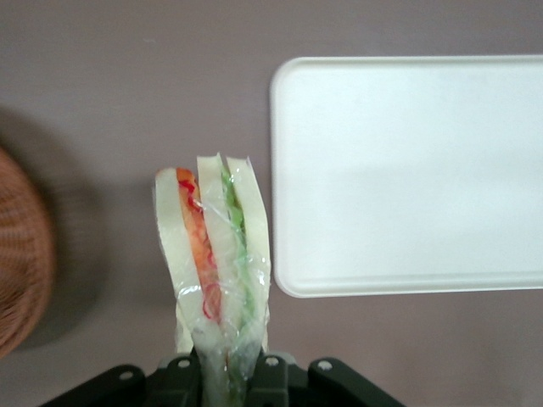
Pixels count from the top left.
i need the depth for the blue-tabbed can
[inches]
No blue-tabbed can visible
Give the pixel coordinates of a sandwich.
[216, 254]
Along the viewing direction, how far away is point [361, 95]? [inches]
13.9
